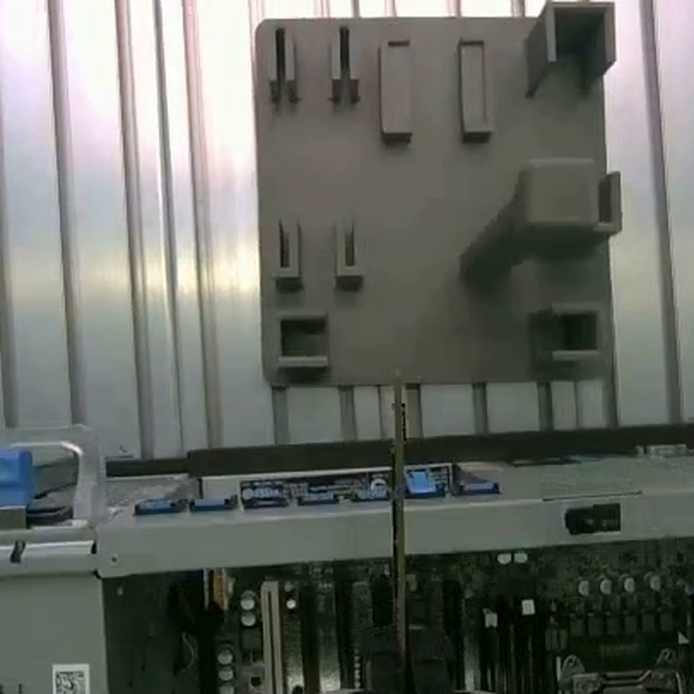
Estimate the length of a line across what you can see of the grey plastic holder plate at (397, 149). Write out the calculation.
True size: about 21.5 cm
Edge pixels: (434, 20), (441, 382)
Size in pixels = sqrt((441 - 434)^2 + (382 - 20)^2) = 362 px
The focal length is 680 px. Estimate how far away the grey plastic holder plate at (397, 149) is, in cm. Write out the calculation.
Distance from the camera = focal length * true size / size in pixels = 680 * 21.5 / 362 = 40.4 cm
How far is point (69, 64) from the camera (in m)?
0.401
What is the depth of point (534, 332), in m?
0.400
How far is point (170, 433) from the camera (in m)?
0.400
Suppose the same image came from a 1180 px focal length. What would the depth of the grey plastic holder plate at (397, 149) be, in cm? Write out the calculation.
Distance from the camera = focal length * true size / size in pixels = 1180 * 21.5 / 362 = 70.1 cm
